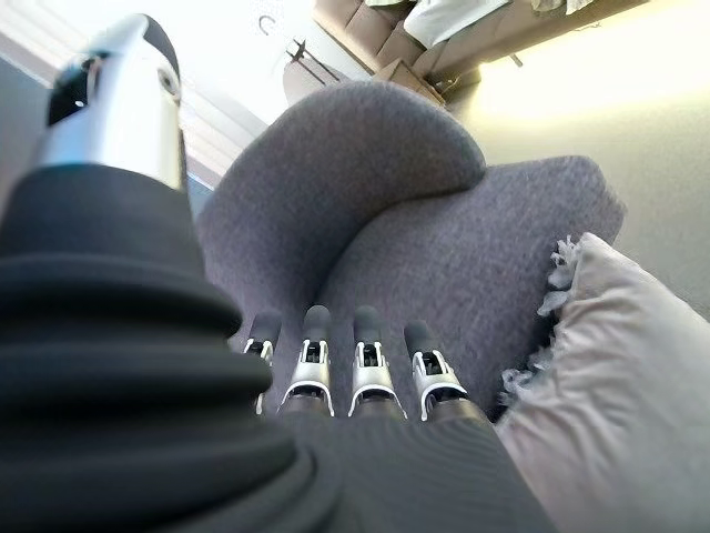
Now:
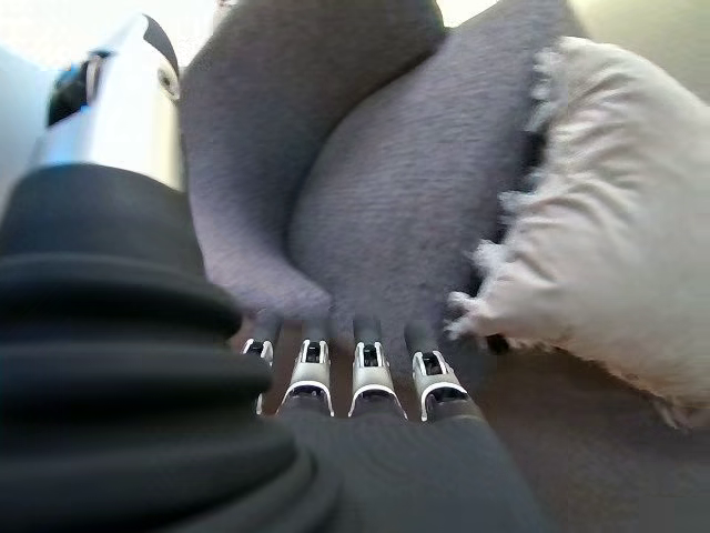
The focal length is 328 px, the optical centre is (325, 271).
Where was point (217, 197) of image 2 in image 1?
[254, 269]
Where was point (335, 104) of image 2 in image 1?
[374, 201]
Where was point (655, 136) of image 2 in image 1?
[652, 376]
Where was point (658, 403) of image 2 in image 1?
out of view
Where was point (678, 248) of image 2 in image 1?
[651, 490]
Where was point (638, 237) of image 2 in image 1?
[613, 473]
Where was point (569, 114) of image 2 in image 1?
[576, 321]
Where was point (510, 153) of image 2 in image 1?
[515, 335]
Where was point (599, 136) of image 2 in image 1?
[597, 359]
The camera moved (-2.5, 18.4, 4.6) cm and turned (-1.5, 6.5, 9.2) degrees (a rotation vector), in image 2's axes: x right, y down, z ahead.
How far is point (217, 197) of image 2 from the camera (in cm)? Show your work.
In image 1: (254, 269)
Lens distortion: small
Corrected for the turn = (254, 269) rotated by (1.5, -6.5, -9.2) degrees = (214, 275)
Parallax in y = 275 − 197 = 78 px
Pixels from centre = 275 − 271 = 4 px
Depth = (focal length × move down − pixels from centre × move ahead) / parallax = (328 × 18.4 − 4 × 4.6) / 78 = (6035.2 − 18.4) / 78 = 6016.8 / 78 = 77.1 cm
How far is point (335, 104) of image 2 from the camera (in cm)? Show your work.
In image 1: (374, 201)
Lens distortion: small
Corrected for the turn = (374, 201) rotated by (1.5, -6.5, -9.2) degrees = (324, 189)
Parallax in y = 189 − 104 = 85 px
Pixels from centre = 189 − 271 = -82 px
Depth = (focal length × move down − pixels from centre × move ahead) / parallax = (328 × 18.4 − (-82) × 4.6) / 85 = (6035.2 − (-377.2)) / 85 = 6412.4 / 85 = 75.4 cm
